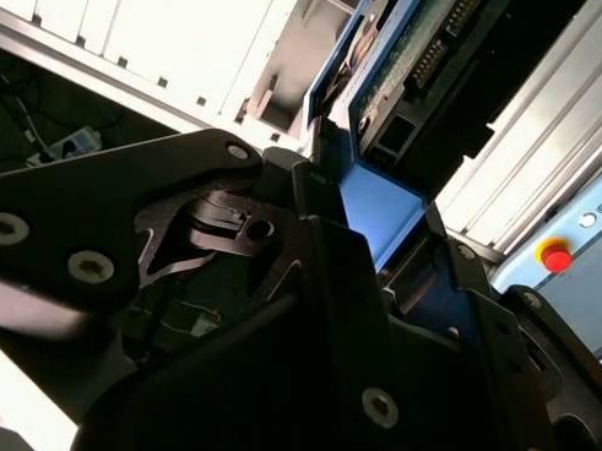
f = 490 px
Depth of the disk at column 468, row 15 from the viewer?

11.0cm

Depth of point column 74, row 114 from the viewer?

136.0cm

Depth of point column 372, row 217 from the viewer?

12.8cm

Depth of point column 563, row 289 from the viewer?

53.6cm

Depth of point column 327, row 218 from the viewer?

10.4cm

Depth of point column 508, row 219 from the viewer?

52.8cm

